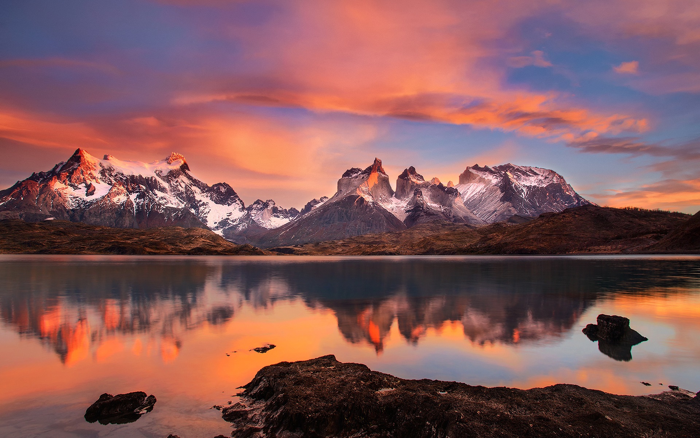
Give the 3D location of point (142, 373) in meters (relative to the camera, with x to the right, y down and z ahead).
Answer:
(-12.57, 9.37, 21.83)

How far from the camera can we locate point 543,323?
1435 inches

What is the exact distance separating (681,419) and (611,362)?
11.0 m

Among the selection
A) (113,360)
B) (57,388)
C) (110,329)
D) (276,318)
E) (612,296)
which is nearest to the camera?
(57,388)

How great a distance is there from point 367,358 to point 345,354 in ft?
5.84

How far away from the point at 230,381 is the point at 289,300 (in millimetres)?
37408

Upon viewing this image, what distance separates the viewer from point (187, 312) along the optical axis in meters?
44.0

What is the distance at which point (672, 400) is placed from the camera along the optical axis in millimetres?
16547

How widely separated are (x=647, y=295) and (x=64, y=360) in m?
76.3

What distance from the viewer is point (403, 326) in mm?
35188

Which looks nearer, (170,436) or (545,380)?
(170,436)

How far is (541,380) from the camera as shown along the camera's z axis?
2056 cm

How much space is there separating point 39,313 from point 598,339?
58.5 meters

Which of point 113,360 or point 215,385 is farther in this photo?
point 113,360

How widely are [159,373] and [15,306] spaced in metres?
42.0

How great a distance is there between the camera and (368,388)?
53.8 feet

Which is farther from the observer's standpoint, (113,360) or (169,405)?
(113,360)

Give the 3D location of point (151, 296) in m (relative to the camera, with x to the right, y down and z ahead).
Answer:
(-32.54, 12.70, 59.09)

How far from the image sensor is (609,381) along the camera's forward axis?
66.8ft

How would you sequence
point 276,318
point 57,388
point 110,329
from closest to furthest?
point 57,388, point 110,329, point 276,318

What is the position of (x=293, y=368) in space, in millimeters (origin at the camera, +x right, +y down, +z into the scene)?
(-3131, 8265, 19906)

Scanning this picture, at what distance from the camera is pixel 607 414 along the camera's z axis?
14.2 meters

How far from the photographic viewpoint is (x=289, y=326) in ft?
121
